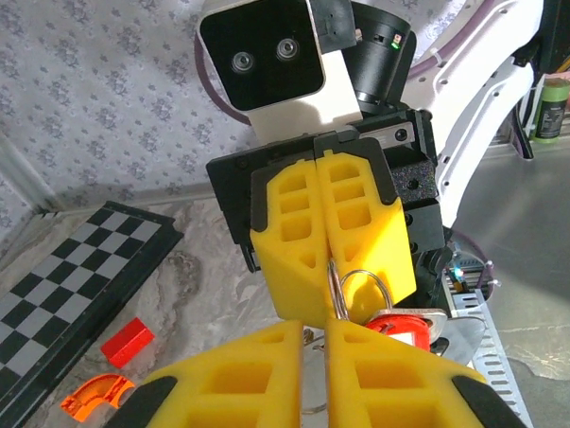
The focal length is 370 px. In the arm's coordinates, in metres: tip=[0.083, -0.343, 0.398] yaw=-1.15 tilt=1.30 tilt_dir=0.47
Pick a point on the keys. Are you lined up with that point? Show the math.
Keys: pixel (396, 326)
Spot straight below the gripper: below the image
Error right in the image ~ 0.022 m
Error up in the image ~ 0.010 m
Image right, in the arm's axes = (cos(yaw), sin(yaw)) = (cos(-1.15), sin(-1.15)) = (0.408, -0.913)
Image up, in the arm's axes = (-sin(yaw), cos(yaw)) = (0.913, 0.408)
Move = error right * image right + error up * image up = 0.022 * (0.408, -0.913) + 0.010 * (0.913, 0.408) = (0.018, -0.016) m
Goal = tip + move = (0.083, -0.343) + (0.018, -0.016) = (0.101, -0.359) m
Length of the move = sqrt(0.018**2 + (-0.016)**2) = 0.024 m
Lined up (within 0.02 m)? 0.024 >= 0.02, so no
